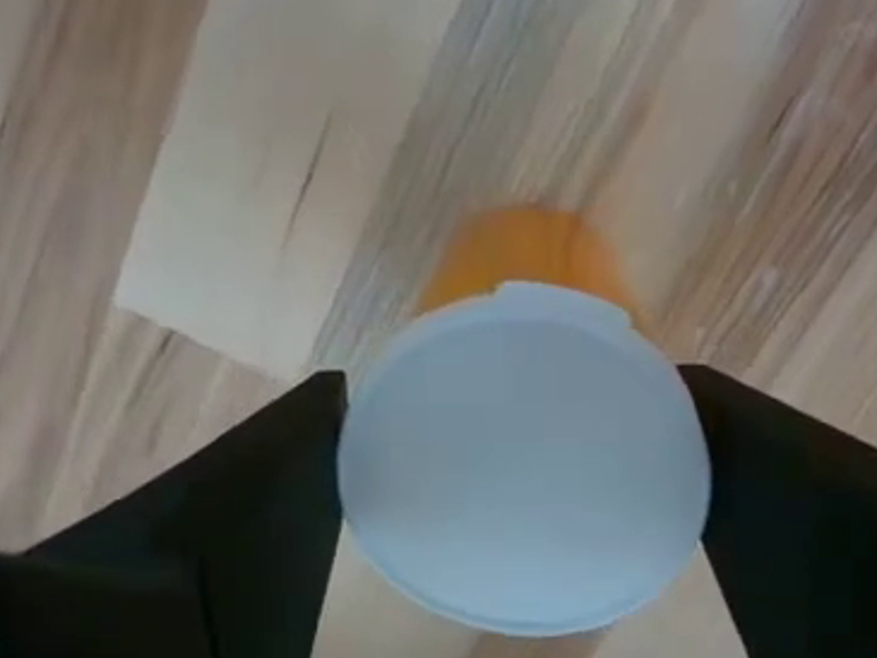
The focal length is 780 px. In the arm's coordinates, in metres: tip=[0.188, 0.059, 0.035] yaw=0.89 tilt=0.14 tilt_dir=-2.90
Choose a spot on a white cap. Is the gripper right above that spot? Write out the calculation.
White cap: at (527, 464)
Going straight down, the gripper lands at: (506, 403)
Gap right in the picture ≈ 0.003 m
Gap up in the picture ≈ 0.004 m
Picture right, in the arm's axes = (cos(yaw), sin(yaw)) = (cos(0.89), sin(0.89)) = (0.629, 0.777)
Picture up, in the arm's axes = (-sin(yaw), cos(yaw)) = (-0.777, 0.629)
Move = gap right × picture right + gap up × picture up = 0.003 × (0.629, 0.777) + 0.004 × (-0.777, 0.629) = (-0.001, 0.005) m
Goal = tip + move = (0.188, 0.059) + (-0.001, 0.005) = (0.187, 0.064) m
Distance to move = √((-0.001)² + 0.005²) = 0.005 m
Lined up (within 0.02 m)? 0.005 < 0.02, so yes
